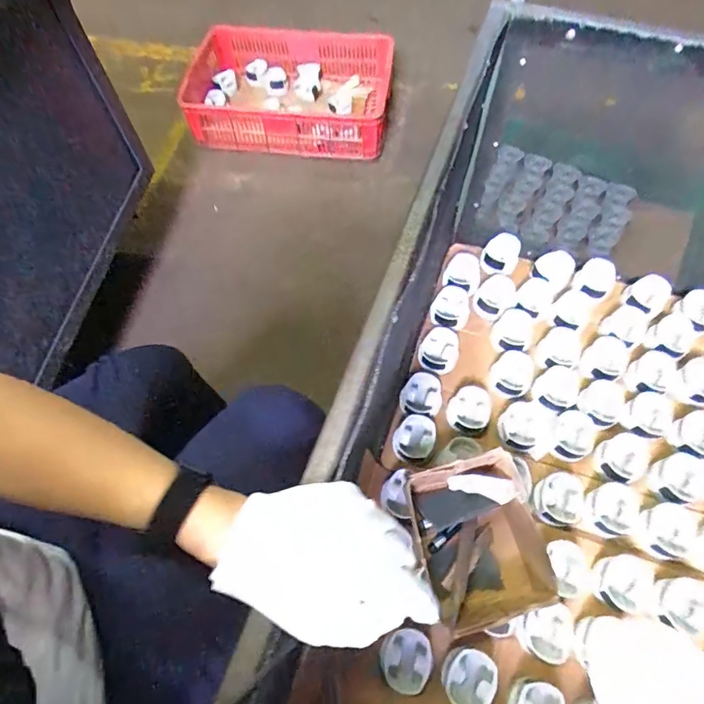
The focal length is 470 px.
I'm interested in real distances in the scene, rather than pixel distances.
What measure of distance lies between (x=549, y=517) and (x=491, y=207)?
821 mm

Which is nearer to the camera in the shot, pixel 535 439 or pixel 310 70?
pixel 535 439

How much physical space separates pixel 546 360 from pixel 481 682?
20.78 inches

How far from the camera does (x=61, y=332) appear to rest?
895 millimetres

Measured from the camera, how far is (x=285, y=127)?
1.377 metres

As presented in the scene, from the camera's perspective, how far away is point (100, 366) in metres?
0.620

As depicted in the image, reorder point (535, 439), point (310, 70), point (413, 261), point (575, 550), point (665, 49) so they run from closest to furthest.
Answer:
point (413, 261), point (665, 49), point (575, 550), point (535, 439), point (310, 70)

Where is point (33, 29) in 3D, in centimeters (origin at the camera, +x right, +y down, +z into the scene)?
(-51.2, -51.8, 75.0)

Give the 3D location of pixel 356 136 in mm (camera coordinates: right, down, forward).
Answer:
(15, -650, 1403)

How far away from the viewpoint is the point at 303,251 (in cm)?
134.5

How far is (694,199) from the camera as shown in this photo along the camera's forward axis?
129.6cm

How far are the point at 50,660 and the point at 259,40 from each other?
5.703 feet

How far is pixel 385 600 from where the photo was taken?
306 mm

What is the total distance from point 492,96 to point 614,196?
71.3cm

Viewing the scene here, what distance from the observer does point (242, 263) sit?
4.714 feet

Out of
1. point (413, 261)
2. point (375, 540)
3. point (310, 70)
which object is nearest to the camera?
point (375, 540)

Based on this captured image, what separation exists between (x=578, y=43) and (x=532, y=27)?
0.069 metres

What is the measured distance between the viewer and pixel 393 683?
650mm

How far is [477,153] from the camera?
830mm

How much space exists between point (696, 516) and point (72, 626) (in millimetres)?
857

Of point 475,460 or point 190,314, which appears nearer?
point 475,460

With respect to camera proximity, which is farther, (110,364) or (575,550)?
(575,550)

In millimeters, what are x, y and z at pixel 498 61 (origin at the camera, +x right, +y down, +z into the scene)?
(222, -440, 705)
